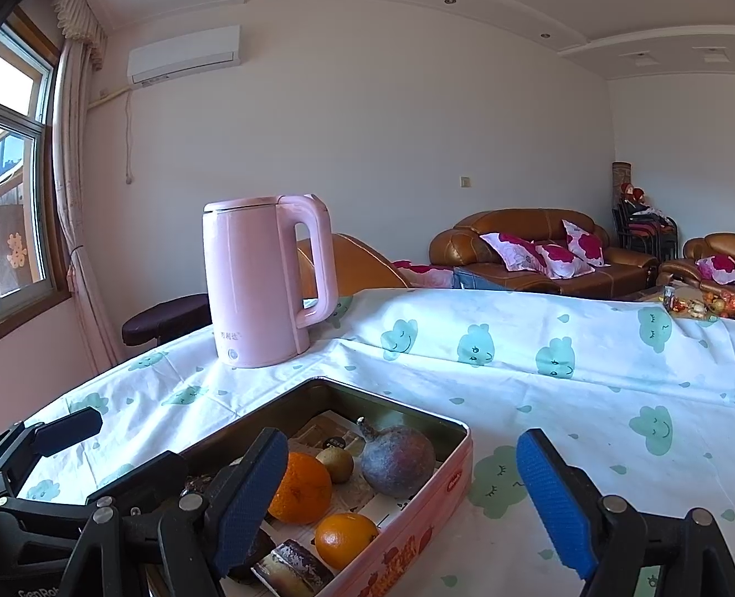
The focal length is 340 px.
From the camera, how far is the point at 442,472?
0.158 metres

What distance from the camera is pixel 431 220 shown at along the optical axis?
2.582 metres

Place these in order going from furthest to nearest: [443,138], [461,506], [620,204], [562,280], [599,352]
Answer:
[620,204] > [443,138] > [562,280] > [599,352] > [461,506]

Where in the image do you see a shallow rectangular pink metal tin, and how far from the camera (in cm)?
(397, 551), 12.9 cm

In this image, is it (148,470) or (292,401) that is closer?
(148,470)

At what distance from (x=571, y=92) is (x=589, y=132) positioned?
531mm

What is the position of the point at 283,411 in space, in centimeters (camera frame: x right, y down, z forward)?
(-6.8, 8.7, 25.3)

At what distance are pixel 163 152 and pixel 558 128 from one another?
357.7cm

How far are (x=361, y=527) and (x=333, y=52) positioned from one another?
9.131 feet

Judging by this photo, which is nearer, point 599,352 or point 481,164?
point 599,352

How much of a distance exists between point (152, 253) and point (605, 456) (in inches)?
94.23

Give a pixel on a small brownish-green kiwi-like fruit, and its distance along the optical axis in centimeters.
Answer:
(337, 464), 20.8 centimeters

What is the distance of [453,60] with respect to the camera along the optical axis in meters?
2.383

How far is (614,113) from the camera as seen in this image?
3094 millimetres

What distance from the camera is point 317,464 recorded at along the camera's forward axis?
0.607ft

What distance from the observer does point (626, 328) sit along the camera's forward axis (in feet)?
0.931

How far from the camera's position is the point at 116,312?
1.847m

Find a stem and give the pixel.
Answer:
(366,429)

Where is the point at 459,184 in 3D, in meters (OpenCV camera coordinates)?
(0.728, -0.948, 2.611)

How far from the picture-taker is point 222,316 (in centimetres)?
42.6
